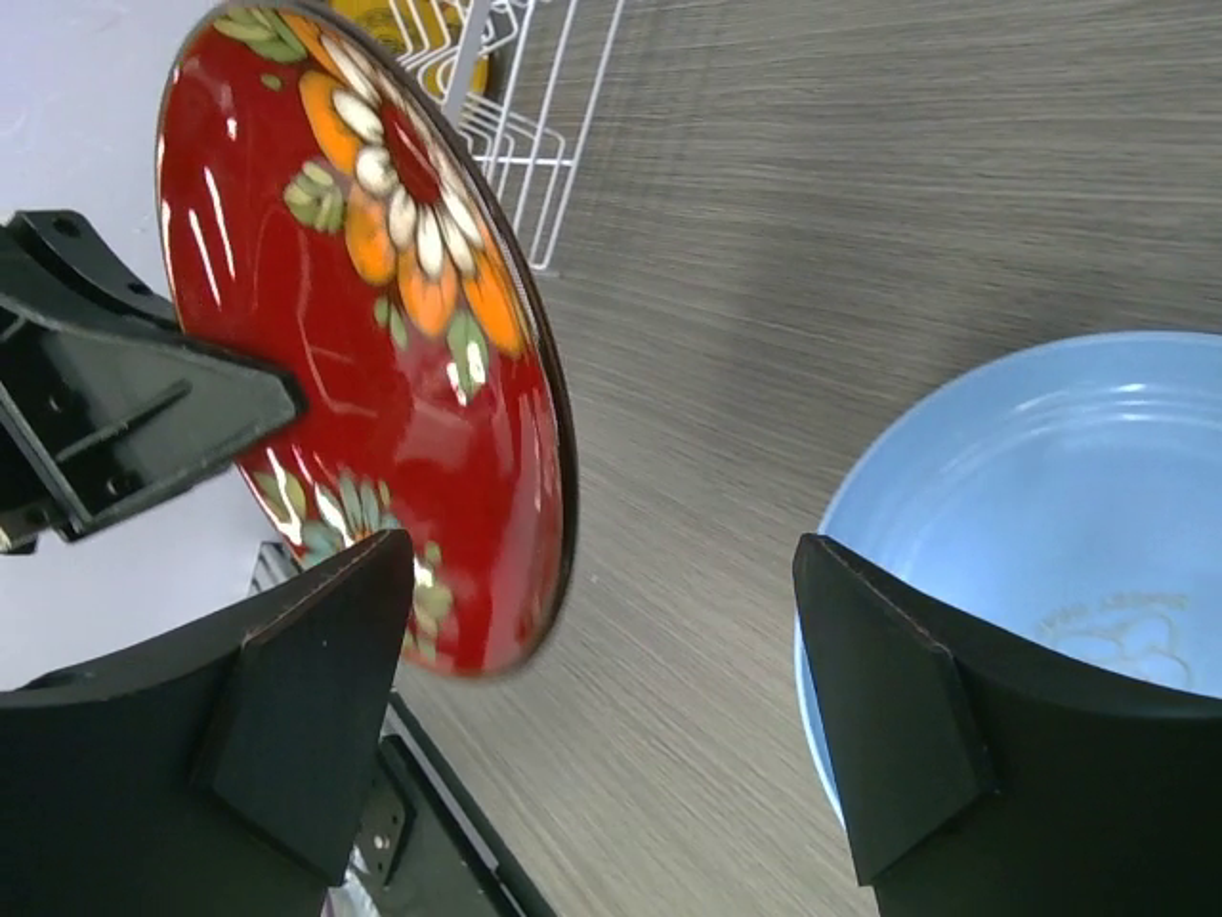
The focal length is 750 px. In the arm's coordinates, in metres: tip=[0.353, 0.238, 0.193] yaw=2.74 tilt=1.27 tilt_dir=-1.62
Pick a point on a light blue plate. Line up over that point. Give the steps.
Light blue plate: at (1045, 495)
Going straight down, the gripper lands at: (600, 547)
Gap right in the image ≈ 0.033 m
Gap up in the image ≈ 0.028 m
Image right, in the arm's axes = (cos(yaw), sin(yaw)) = (cos(2.74), sin(2.74)) = (-0.920, 0.391)
Image up, in the arm's axes = (-sin(yaw), cos(yaw)) = (-0.391, -0.920)
Move = gap right × image right + gap up × image up = 0.033 × (-0.920, 0.391) + 0.028 × (-0.391, -0.920) = (-0.041, -0.013) m
Goal = tip + move = (0.353, 0.238) + (-0.041, -0.013) = (0.312, 0.225) m
Distance to move = √((-0.041)² + (-0.013)²) = 0.043 m
Lined up before the move (within 0.02 m)? 0.043 ≥ 0.02, so no
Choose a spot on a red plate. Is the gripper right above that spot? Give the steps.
Red plate: at (340, 249)
Going straight down, the gripper lands at: (600, 547)
Gap right in the image ≈ -0.052 m
Gap up in the image ≈ 0.072 m
Image right, in the arm's axes = (cos(yaw), sin(yaw)) = (cos(2.74), sin(2.74)) = (-0.920, 0.391)
Image up, in the arm's axes = (-sin(yaw), cos(yaw)) = (-0.391, -0.920)
Move = gap right × image right + gap up × image up = -0.052 × (-0.920, 0.391) + 0.072 × (-0.391, -0.920) = (0.020, -0.087) m
Goal = tip + move = (0.353, 0.238) + (0.020, -0.087) = (0.373, 0.151) m
Distance to move = √(0.020² + (-0.087)²) = 0.089 m
Lined up (within 0.02 m)? 0.089 ≥ 0.02, so no
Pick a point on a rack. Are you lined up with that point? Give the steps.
Rack: at (524, 132)
Going straight down, the gripper lands at: (600, 547)
Gap right in the image ≈ -0.257 m
Gap up in the image ≈ 0.318 m
Image right, in the arm's axes = (cos(yaw), sin(yaw)) = (cos(2.74), sin(2.74)) = (-0.920, 0.391)
Image up, in the arm's axes = (-sin(yaw), cos(yaw)) = (-0.391, -0.920)
Move = gap right × image right + gap up × image up = -0.257 × (-0.920, 0.391) + 0.318 × (-0.391, -0.920) = (0.112, -0.393) m
Goal = tip + move = (0.353, 0.238) + (0.112, -0.393) = (0.465, -0.155) m
Distance to move = √(0.112² + (-0.393)²) = 0.409 m
Lined up (within 0.02 m)? 0.409 ≥ 0.02, so no
